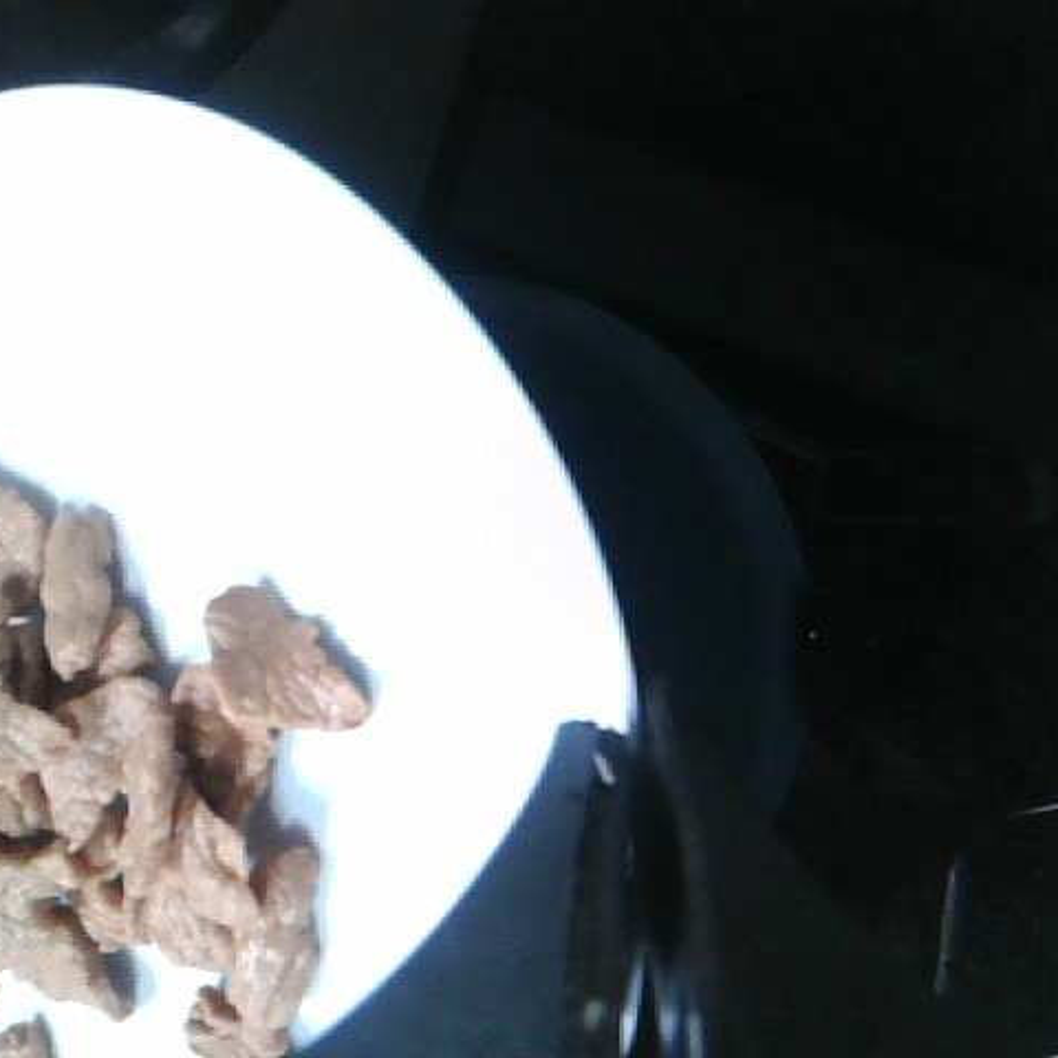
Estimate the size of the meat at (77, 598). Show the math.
Physical span ≈ 2.7 cm
Opposite edges: (77, 510), (77, 673)
Span in pixels = 673 − 510 = 163 px
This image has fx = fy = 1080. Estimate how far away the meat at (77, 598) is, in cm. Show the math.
Distance = focal length × physical span ÷ span in pixels = 1080 × 2.7 ÷ 163 = 17.9 cm
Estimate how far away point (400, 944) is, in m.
0.146
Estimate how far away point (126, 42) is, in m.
0.226
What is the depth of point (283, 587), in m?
0.159
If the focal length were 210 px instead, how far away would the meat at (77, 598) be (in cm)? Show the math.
Distance = focal length × physical span ÷ span in pixels = 210 × 2.7 ÷ 163 = 3.5 cm
